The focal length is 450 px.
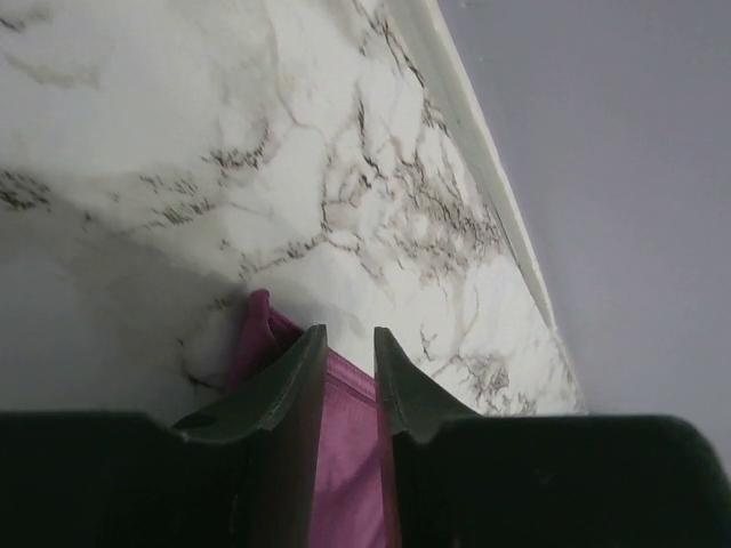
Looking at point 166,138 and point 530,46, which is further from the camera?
point 530,46

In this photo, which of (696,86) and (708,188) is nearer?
(696,86)

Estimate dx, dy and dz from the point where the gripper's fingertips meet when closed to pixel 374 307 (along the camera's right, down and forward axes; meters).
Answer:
(0.009, -0.007, 0.031)

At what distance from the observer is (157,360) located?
0.109 metres

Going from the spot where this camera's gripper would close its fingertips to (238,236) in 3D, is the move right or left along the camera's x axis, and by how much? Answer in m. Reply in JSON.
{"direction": "left", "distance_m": 0.028}

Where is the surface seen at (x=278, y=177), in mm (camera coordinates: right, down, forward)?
(-25, -29, 126)

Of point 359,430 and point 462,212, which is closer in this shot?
point 359,430

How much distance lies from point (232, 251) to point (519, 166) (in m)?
0.191

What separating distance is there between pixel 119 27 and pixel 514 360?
0.347 m

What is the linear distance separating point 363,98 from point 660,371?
49.5cm

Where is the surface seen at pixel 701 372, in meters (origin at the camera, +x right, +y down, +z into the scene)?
(0.327, 0.092, 0.434)

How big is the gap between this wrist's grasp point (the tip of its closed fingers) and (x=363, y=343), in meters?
0.032

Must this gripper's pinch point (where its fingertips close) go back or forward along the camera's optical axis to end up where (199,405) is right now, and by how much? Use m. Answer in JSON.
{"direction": "back", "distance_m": 0.027}

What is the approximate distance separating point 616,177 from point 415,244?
118 mm

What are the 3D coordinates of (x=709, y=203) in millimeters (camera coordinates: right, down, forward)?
(169, -38, 219)

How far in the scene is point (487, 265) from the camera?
269 mm

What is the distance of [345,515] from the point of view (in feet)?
0.660

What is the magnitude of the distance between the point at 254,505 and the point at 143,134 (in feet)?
0.253

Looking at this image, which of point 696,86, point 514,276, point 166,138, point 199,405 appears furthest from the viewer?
point 514,276

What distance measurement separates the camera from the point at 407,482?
50mm

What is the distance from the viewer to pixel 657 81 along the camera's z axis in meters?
0.168

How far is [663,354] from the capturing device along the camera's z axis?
433mm

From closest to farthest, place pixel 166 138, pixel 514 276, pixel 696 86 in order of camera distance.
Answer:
pixel 166 138 < pixel 696 86 < pixel 514 276

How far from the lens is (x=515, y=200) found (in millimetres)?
289

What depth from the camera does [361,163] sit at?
0.153 m

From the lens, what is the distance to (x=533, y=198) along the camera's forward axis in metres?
0.281

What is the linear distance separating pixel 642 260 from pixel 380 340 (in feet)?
0.799
